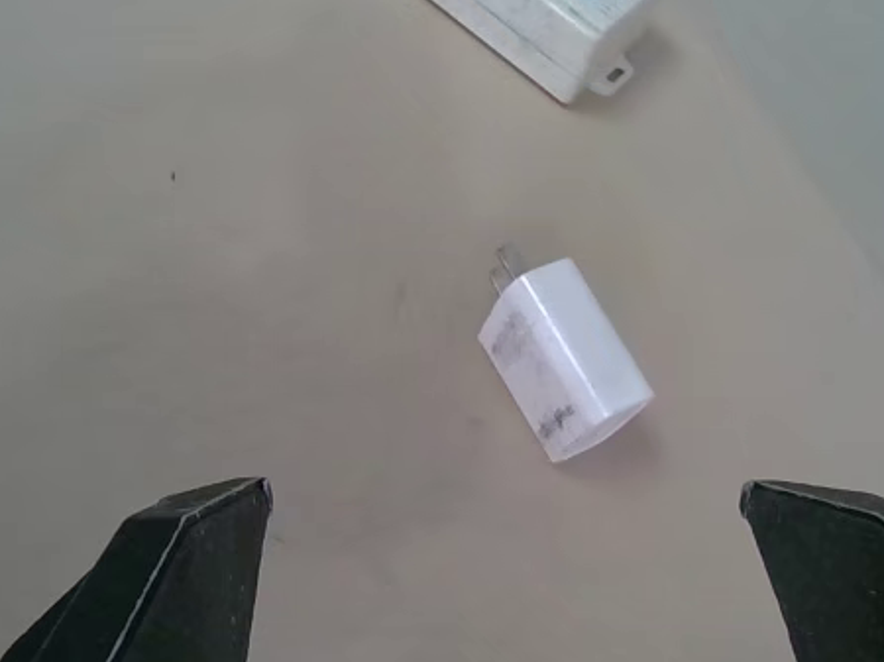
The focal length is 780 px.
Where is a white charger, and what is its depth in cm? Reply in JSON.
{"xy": [560, 358], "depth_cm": 20.8}
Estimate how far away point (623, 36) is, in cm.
28.1
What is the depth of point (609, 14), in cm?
26.3
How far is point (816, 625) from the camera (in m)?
0.09
